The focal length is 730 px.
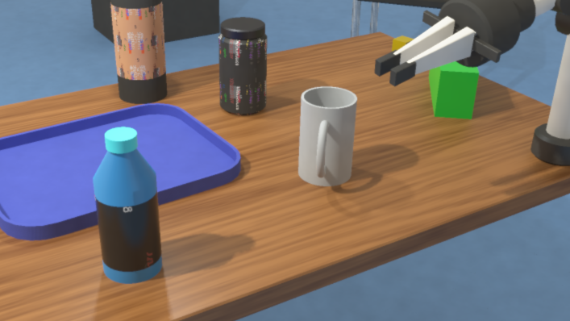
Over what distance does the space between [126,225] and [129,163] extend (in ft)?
0.203

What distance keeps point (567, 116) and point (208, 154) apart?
1.545 feet

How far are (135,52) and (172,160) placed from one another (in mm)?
219

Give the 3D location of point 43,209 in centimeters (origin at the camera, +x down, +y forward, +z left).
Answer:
(5.7, 83.9, 28.3)

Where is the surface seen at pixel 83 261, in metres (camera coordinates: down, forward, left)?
(0.107, 0.756, 0.212)

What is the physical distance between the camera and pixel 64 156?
0.954m

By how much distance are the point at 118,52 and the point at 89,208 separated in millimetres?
331

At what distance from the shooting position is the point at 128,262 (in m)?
0.713

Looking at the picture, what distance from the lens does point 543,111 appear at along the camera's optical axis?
1.129 meters

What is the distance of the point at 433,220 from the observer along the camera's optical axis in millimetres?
846

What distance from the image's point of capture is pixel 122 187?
2.217ft

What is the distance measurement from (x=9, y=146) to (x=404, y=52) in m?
0.544

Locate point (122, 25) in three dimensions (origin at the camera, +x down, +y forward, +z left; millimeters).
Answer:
(-199, 1062, 238)

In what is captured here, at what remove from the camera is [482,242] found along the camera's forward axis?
198.1 centimetres

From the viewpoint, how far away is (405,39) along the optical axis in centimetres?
132.7

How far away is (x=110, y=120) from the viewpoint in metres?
1.046

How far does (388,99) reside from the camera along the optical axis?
45.52 inches
